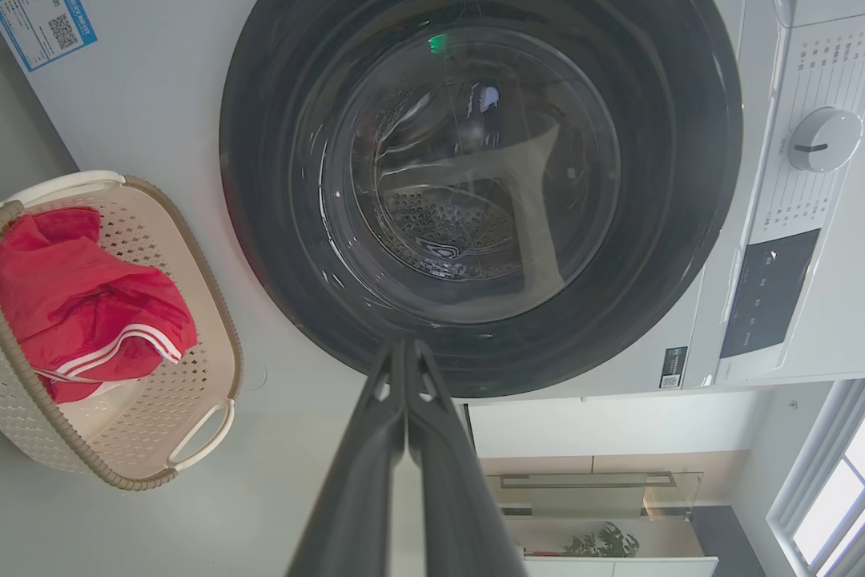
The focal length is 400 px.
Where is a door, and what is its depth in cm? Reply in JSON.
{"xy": [677, 240], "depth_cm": 29.0}
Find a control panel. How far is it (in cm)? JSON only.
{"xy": [766, 293], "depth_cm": 33.4}
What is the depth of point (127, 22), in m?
0.260
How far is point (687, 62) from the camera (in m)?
0.238
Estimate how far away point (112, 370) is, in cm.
31.1
